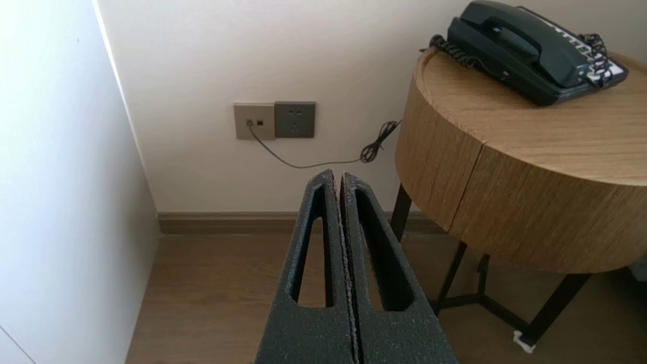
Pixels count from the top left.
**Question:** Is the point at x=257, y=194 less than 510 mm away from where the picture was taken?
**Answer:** no

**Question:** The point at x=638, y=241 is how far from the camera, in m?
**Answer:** 0.521 m

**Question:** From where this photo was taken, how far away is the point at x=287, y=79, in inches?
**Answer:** 31.5 in

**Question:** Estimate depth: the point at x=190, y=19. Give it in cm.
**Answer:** 68.7 cm

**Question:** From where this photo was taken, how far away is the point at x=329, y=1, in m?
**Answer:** 0.704 m

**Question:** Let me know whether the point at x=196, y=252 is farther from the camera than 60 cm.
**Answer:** yes

